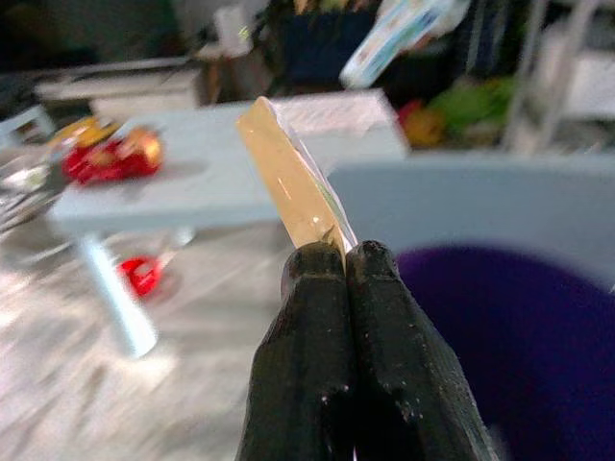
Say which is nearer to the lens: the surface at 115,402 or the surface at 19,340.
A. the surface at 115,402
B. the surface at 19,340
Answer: A.
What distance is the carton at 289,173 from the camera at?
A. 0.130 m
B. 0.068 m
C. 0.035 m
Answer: A.
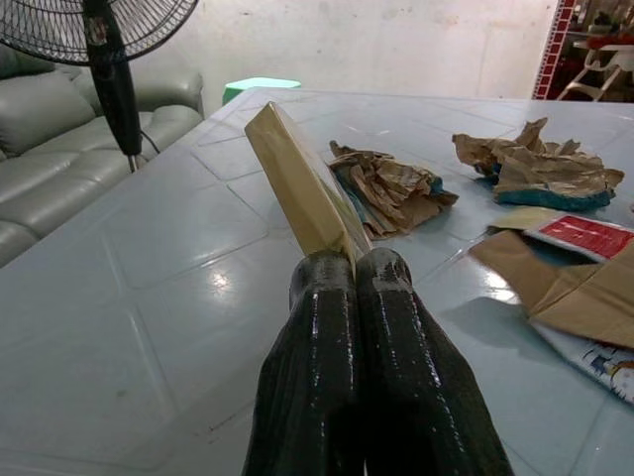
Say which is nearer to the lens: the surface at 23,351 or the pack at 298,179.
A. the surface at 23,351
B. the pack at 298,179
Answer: B.
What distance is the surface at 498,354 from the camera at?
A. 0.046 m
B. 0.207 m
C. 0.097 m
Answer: B.
